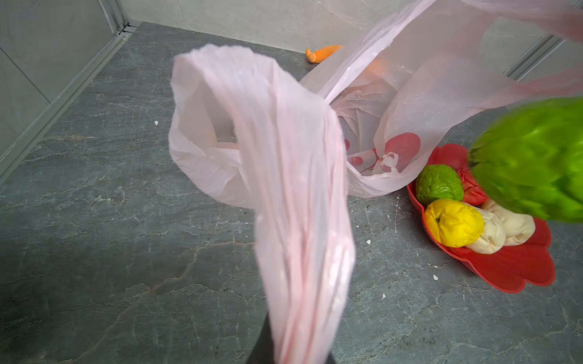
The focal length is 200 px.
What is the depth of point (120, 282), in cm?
24.8
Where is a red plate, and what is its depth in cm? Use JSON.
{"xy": [519, 264], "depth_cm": 31.7}
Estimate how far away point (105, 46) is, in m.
0.528
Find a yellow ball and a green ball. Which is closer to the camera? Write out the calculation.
Yellow ball: pixel (454, 221), depth ≈ 29.1 cm
Green ball: pixel (438, 183), depth ≈ 34.2 cm
Depths: 29.1 < 34.2
Closer: yellow ball
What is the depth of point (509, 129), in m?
0.117
